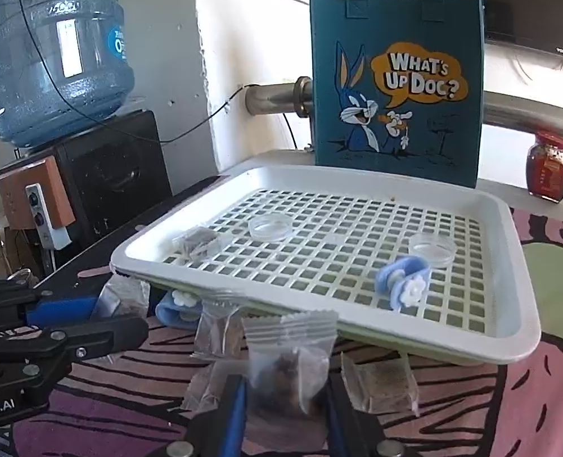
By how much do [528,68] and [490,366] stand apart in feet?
5.180

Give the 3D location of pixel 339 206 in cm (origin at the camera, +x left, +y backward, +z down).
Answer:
(-6.2, -36.8, -2.4)

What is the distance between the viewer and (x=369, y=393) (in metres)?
0.151

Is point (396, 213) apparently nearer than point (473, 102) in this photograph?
Yes

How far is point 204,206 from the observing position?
0.362 m

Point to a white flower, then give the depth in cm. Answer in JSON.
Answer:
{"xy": [182, 297], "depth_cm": 22.2}

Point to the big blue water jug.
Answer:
[56, 28]

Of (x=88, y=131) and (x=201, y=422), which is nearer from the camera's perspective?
(x=201, y=422)

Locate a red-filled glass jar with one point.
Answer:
(551, 168)

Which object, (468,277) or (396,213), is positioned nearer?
(468,277)

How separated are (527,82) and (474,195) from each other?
53.58 inches

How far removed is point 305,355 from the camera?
113 millimetres

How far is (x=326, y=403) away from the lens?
0.100 metres

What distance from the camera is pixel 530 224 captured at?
0.328m

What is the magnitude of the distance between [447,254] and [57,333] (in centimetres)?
27.2

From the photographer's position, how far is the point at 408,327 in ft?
0.523

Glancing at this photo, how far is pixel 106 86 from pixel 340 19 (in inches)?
14.19

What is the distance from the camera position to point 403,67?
0.445 meters

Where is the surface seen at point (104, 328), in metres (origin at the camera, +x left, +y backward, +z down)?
(0.082, -0.139, 0.043)

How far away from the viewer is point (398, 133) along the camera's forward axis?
48.3cm
